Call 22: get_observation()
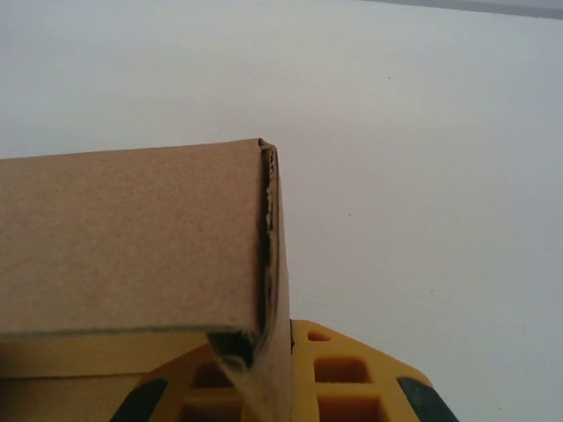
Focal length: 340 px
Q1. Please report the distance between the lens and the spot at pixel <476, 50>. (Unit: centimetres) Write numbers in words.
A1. thirty-eight centimetres

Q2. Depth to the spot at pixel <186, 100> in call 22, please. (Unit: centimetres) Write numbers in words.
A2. thirty-seven centimetres

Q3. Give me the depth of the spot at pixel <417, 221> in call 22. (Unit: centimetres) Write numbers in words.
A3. thirty centimetres

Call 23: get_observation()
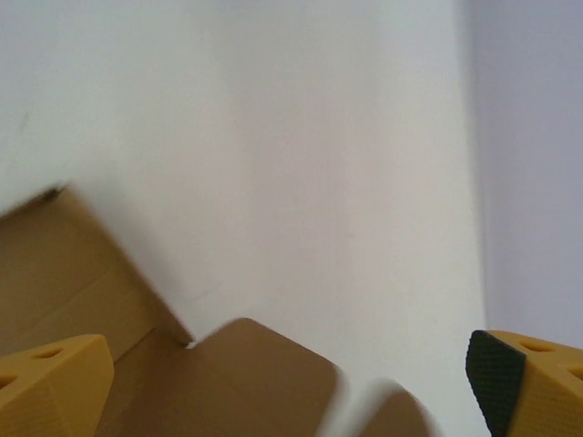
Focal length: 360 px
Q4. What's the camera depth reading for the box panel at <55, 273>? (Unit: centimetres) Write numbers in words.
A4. eighteen centimetres

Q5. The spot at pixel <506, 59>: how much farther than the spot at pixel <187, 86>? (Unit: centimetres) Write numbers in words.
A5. nineteen centimetres

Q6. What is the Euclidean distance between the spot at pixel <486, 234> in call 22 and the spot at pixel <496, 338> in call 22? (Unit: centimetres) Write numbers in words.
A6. eight centimetres

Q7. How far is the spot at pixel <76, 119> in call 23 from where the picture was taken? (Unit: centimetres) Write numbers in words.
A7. nineteen centimetres

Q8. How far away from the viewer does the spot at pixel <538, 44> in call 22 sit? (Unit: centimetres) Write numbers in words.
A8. thirty-eight centimetres

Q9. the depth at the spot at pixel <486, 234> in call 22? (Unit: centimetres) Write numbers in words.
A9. twenty-nine centimetres

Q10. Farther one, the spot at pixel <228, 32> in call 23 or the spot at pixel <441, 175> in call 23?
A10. the spot at pixel <441, 175> in call 23

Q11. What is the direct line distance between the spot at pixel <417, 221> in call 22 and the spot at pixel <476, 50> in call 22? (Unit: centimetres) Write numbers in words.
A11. twenty-two centimetres

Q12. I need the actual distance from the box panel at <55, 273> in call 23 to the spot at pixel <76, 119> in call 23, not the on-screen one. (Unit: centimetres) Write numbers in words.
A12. eight centimetres

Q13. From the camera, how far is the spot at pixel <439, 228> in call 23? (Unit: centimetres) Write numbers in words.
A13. forty-one centimetres

